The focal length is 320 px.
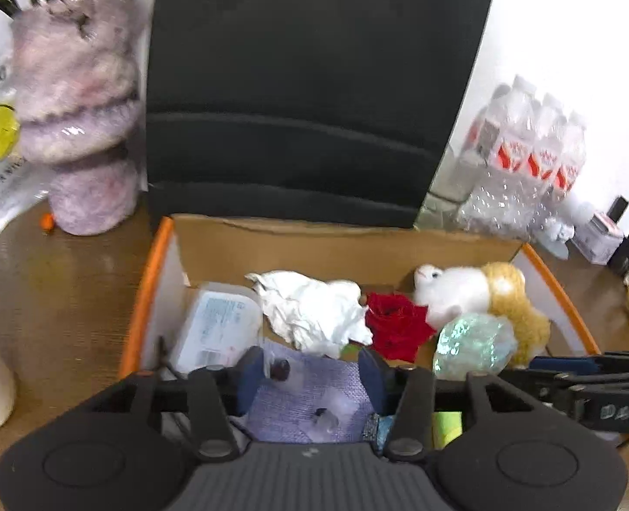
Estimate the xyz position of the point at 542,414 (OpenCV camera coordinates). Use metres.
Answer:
(0.057, 0.039, 0.058)

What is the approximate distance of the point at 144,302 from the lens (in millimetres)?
153

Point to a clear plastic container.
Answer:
(218,325)

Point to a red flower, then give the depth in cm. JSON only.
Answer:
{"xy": [394, 325], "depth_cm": 21.2}

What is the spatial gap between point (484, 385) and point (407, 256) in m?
0.188

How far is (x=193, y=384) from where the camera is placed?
0.084 metres

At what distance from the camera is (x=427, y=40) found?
19.6 cm

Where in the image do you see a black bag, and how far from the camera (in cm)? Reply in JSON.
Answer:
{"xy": [305, 91], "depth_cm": 22.6}

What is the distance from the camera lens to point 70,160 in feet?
0.718

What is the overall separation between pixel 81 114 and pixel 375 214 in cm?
27.8

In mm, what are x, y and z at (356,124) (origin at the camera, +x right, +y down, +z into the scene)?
(33, -105, 244)

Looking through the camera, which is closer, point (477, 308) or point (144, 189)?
point (477, 308)

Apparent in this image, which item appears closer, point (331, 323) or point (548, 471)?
point (548, 471)

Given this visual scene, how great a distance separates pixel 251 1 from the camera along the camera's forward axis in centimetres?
17.6

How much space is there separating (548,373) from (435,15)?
0.836ft

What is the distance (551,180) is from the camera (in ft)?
1.185

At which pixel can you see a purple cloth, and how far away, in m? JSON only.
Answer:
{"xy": [313, 399], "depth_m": 0.191}

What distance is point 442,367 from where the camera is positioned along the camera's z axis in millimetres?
203

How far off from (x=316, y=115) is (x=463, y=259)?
0.583 ft

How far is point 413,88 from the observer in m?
0.222

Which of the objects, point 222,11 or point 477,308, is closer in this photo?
point 222,11
